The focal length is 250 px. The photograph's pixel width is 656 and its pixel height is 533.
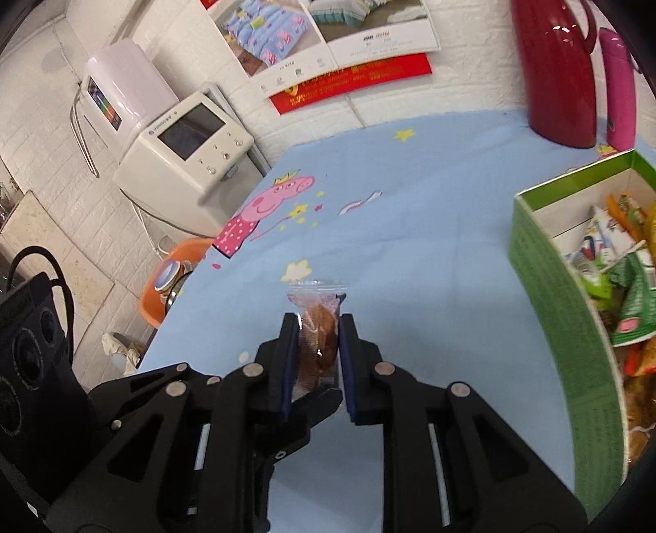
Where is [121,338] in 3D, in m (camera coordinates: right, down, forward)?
(-0.757, 0.309, 0.723)

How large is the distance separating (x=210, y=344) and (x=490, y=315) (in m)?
0.299

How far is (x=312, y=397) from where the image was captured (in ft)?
0.294

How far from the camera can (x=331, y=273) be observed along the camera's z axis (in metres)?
0.264

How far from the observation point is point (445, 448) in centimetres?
5.2

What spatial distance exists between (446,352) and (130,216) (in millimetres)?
1049

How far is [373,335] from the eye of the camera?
0.197 meters

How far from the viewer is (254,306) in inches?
11.30

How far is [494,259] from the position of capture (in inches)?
7.09

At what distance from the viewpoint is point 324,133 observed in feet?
1.779

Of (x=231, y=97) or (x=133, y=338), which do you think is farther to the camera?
(x=133, y=338)

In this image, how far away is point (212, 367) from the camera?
25.2cm

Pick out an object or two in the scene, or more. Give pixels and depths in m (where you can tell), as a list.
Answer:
- orange stool (151, 305): 0.634 m
- green box (545, 263)
- white machine (184, 152): 0.477 m
- blue cartoon tablecloth (409, 230): 0.250 m
- clear wrapper (317, 331)

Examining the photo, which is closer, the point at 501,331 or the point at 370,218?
the point at 501,331

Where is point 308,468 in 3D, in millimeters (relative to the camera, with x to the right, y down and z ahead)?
(-6, 159, 141)

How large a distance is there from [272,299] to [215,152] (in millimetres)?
428

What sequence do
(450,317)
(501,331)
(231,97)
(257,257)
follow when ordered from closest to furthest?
(501,331), (450,317), (257,257), (231,97)

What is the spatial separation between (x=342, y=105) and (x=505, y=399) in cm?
55.0
